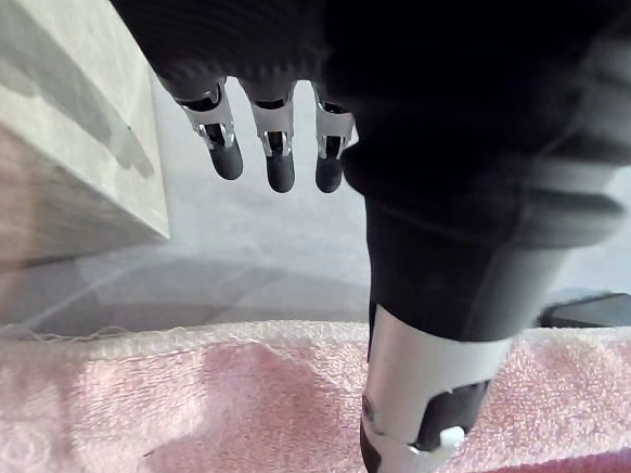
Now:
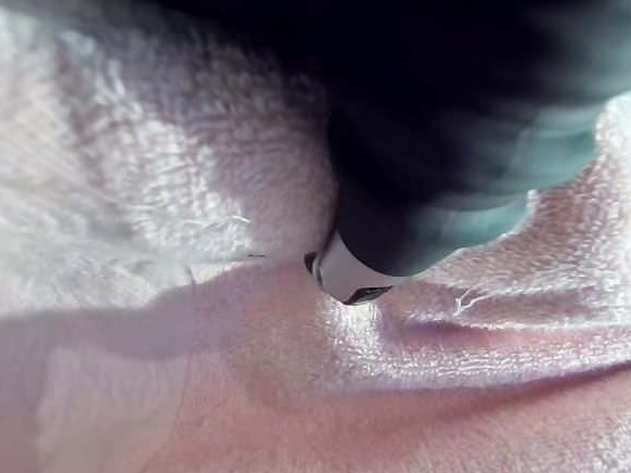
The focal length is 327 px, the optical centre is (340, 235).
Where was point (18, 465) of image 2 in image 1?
out of view
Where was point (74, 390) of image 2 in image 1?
out of view
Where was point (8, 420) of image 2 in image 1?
out of view
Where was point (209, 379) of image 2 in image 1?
out of view
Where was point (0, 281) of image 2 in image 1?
out of view
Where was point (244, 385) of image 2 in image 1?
out of view
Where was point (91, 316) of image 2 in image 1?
out of view
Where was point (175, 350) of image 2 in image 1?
out of view
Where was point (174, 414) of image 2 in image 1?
out of view
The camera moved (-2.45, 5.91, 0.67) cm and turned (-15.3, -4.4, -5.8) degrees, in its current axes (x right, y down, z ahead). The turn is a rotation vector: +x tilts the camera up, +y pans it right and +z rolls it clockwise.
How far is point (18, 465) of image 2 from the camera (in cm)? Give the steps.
Same point in image 1: out of view, so can't triangulate
Estimated depth ≈ 12.8 cm
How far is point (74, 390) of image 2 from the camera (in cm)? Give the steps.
Same point in image 1: out of view, so can't triangulate
Estimated depth ≈ 14.0 cm
